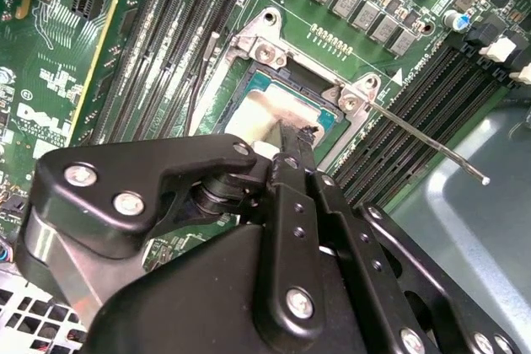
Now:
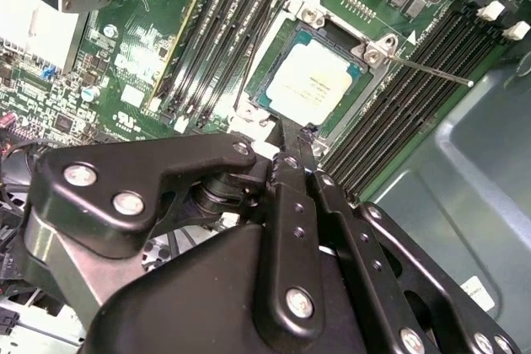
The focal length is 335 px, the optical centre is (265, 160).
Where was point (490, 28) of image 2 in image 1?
[496, 69]
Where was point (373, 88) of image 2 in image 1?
[351, 137]
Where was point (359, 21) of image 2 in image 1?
[331, 58]
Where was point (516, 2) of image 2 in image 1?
[525, 33]
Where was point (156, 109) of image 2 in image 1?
hidden
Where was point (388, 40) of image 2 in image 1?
[368, 81]
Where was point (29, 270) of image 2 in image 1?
on the gripper
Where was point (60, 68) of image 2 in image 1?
out of view
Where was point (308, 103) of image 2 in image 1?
hidden
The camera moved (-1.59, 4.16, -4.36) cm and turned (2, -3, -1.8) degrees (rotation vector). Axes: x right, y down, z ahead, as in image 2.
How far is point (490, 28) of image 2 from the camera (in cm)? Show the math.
In image 1: (496, 69)
Lens distortion: small
Without the rotation = (496, 69) rotated by (-2, 3, 1.8) degrees = (523, 86)
Shift in y = 86 − 28 = 58 px
Pixels from centre = 86 − 160 = -74 px
Depth = (focal length × move down − pixels from centre × move ahead) ÷ shift = (335 × 4.16 − (-74) × (-4.36)) ÷ 58 = (1393.6 − 322.64) ÷ 58 = 1070.96 ÷ 58 = 18.5 cm
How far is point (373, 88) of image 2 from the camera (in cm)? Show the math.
In image 1: (351, 137)
Lens distortion: small
Without the rotation = (351, 137) rotated by (-2, 3, 1.8) degrees = (370, 151)
Shift in y = 151 − 88 = 63 px
Pixels from centre = 151 − 160 = -9 px
Depth = (focal length × move down − pixels from centre × move ahead) ÷ shift = (335 × 4.16 − (-9) × (-4.36)) ÷ 63 = (1393.6 − 39.24) ÷ 63 = 1354.36 ÷ 63 = 21.5 cm
